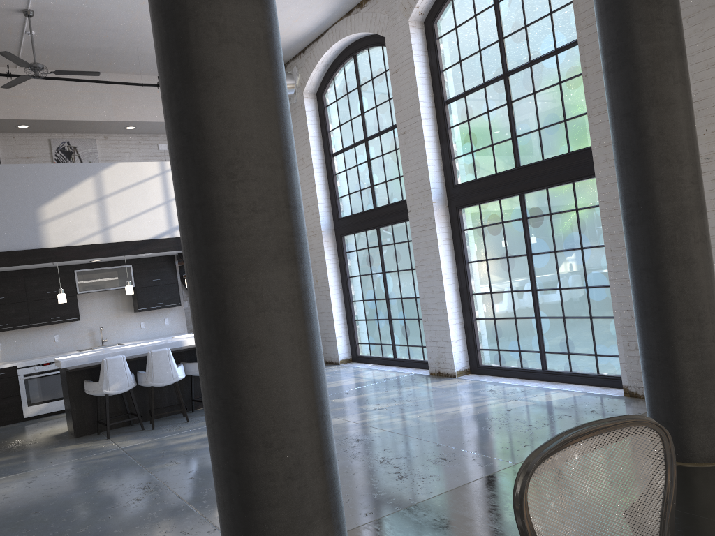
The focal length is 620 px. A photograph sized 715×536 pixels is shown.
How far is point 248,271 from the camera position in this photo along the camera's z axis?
239cm

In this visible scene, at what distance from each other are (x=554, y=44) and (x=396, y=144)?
3.00 metres

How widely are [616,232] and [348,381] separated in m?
4.45

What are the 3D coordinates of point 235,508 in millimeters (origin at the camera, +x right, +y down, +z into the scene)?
(-479, 907, 2432)

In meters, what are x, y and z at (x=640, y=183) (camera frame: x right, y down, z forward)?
(1.89, -0.63, 4.13)

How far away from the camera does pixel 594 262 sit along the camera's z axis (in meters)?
6.54

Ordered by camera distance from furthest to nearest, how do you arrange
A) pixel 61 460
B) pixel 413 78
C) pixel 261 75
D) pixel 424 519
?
pixel 413 78 > pixel 61 460 > pixel 424 519 > pixel 261 75

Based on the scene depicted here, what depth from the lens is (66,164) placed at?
8211mm

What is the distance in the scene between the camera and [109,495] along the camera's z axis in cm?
508

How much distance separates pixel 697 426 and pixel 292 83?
8.70m

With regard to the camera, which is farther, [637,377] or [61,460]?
[61,460]

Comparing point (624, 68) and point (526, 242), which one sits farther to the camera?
point (526, 242)

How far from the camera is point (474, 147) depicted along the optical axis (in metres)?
7.82

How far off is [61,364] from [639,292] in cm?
649

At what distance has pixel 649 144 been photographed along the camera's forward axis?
4070 mm

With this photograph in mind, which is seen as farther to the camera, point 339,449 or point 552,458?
point 339,449

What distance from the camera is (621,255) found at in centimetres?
590

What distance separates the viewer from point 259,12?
8.11 ft

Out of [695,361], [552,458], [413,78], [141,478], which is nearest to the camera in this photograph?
[552,458]

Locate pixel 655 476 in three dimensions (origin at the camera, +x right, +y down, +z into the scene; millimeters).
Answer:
(796, 530, 1650)

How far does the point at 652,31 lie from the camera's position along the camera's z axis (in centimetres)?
402

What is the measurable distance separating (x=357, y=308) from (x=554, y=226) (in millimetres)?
4425

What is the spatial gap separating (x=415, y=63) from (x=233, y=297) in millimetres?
6536
